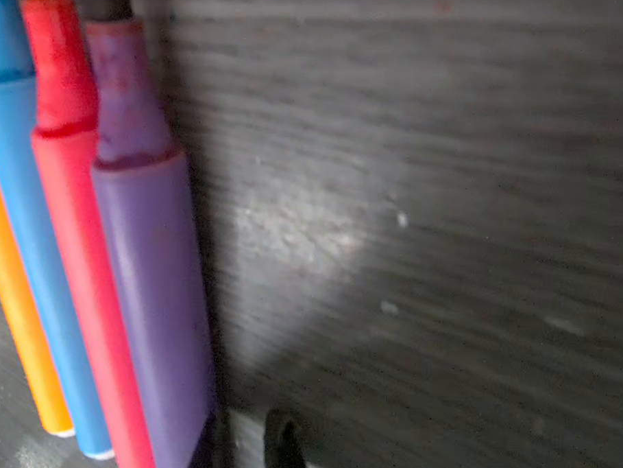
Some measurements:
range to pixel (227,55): 6.2 cm
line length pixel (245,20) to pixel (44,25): 3.2 cm
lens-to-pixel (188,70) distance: 6.7 cm
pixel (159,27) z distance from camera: 6.5 cm
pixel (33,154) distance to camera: 7.7 cm
